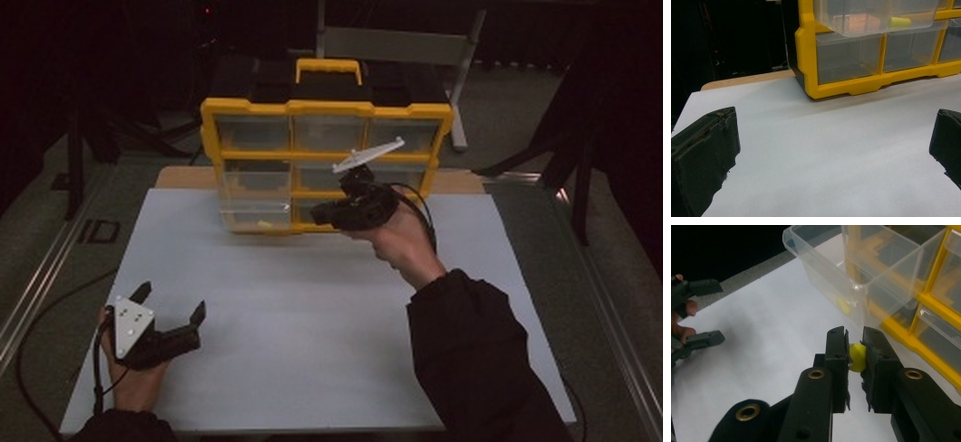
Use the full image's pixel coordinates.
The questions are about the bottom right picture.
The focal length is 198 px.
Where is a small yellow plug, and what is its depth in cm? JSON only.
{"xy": [858, 357], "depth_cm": 9.5}
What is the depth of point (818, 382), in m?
0.067
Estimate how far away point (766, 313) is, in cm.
41.2
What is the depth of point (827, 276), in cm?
16.7
